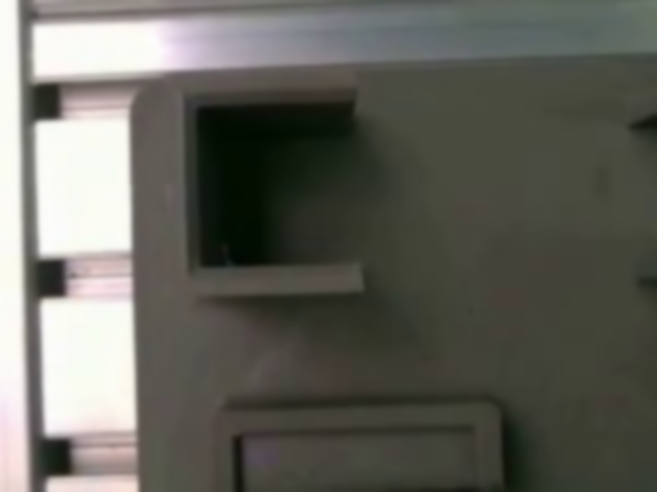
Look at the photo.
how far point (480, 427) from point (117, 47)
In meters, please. 0.116 m
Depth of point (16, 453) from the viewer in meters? 0.194 m
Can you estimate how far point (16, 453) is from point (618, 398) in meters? 0.133 m
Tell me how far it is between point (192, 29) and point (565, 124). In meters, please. 0.086 m
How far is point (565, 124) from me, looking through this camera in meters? 0.191 m
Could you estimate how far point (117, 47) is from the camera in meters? 0.197 m
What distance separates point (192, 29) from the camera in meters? 0.197 m
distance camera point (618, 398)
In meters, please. 0.189 m
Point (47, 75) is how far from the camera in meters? 0.197 m
